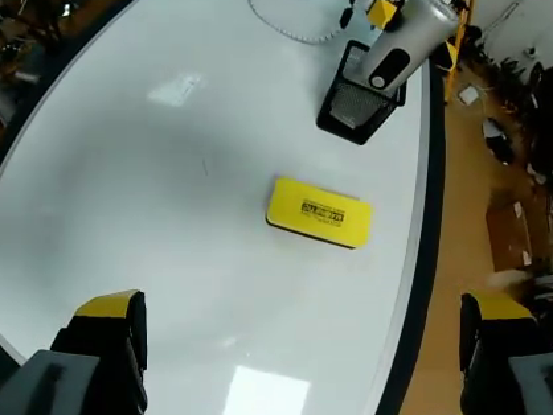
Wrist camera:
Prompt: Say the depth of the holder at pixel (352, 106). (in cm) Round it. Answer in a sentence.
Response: The holder at pixel (352, 106) lies at roughly 31 cm from the camera.

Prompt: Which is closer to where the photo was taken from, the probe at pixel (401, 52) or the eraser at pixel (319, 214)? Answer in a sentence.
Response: The probe at pixel (401, 52) and the eraser at pixel (319, 214) differ in depth, and the closer of them is the probe.

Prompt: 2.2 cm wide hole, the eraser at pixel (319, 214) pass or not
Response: no

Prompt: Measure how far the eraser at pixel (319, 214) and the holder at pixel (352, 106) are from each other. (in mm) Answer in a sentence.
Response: The holder at pixel (352, 106) lies at a distance from the eraser at pixel (319, 214) of about 127 mm.

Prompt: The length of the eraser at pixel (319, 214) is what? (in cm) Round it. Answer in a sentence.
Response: The longest measurement of the eraser at pixel (319, 214) is around 11 cm.

